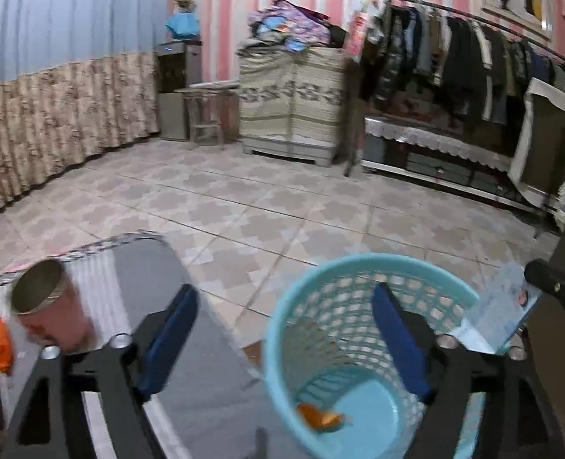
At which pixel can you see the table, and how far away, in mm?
(196, 377), 187 mm

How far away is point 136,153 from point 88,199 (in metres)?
0.893

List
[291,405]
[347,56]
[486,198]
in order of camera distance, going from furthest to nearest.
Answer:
[486,198], [347,56], [291,405]

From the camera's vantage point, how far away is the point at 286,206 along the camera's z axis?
1408mm

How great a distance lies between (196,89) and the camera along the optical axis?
1894mm

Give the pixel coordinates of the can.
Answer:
[39,287]

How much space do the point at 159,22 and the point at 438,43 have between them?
2.579 m

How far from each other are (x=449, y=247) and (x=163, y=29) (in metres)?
3.138

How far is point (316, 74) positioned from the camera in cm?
157.0

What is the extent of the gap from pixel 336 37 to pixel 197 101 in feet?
4.432

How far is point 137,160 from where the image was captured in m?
1.977

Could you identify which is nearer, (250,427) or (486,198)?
(250,427)

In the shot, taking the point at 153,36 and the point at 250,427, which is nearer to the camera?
the point at 250,427

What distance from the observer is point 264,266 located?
102.2cm

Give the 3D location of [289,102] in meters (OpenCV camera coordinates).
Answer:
(0.047, -0.878, 1.730)

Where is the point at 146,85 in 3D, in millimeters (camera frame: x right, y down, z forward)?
(-1385, -1441, 2200)

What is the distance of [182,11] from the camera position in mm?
1890

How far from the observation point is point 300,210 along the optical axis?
4.541 ft

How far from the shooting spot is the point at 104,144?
205.9cm
